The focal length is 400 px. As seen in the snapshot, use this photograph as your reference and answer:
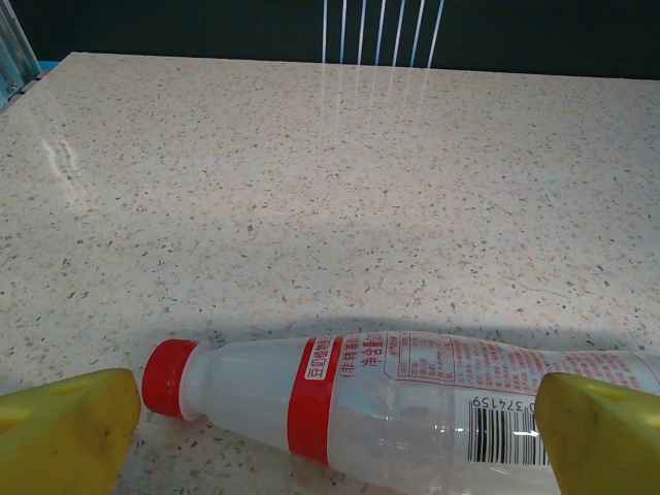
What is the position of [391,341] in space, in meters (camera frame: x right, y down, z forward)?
(0.022, 0.034, 0.144)

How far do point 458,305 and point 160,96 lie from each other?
1.005ft

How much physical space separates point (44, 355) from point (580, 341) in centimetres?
26.0

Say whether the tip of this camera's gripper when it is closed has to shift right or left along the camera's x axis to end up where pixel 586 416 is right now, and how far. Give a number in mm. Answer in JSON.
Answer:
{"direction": "right", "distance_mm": 47}

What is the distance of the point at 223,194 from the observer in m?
0.266

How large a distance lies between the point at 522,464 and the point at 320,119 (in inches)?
11.14

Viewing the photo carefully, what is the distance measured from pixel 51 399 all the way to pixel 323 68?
39.1 centimetres

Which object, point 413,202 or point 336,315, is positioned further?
point 413,202

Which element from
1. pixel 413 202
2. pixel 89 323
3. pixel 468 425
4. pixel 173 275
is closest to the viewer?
pixel 468 425

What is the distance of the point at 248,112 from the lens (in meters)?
0.338

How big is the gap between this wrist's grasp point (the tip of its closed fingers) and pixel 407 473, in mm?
58

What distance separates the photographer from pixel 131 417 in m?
0.091

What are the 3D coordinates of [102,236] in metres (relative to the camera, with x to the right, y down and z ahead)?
(-0.135, -0.006, 0.236)

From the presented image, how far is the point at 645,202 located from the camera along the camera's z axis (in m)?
0.280

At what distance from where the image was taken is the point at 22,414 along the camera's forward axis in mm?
70

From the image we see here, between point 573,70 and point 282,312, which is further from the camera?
point 573,70

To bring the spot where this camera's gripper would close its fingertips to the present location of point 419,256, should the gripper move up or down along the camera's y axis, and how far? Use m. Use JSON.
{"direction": "up", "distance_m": 0.029}

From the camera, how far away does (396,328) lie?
0.663ft

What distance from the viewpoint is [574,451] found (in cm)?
7.8

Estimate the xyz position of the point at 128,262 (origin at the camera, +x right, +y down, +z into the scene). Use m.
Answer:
(-0.113, 0.009, 0.224)

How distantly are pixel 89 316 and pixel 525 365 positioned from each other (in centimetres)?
19.8

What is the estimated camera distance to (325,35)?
1.305 feet

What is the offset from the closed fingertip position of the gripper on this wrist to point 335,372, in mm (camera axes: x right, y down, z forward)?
(1, 9, 44)

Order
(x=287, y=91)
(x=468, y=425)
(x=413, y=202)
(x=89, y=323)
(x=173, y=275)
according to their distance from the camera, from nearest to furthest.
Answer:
(x=468, y=425)
(x=89, y=323)
(x=173, y=275)
(x=413, y=202)
(x=287, y=91)

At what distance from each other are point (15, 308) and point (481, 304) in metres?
0.240

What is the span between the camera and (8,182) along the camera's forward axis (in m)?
0.267

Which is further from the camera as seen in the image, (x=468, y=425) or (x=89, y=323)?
(x=89, y=323)
